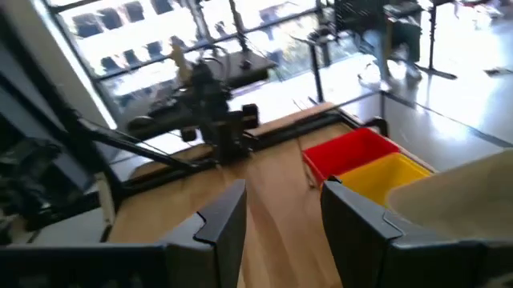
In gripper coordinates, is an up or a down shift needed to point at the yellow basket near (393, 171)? down
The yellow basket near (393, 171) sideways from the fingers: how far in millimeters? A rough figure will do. right: 225
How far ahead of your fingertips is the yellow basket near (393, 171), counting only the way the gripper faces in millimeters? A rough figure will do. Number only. 323
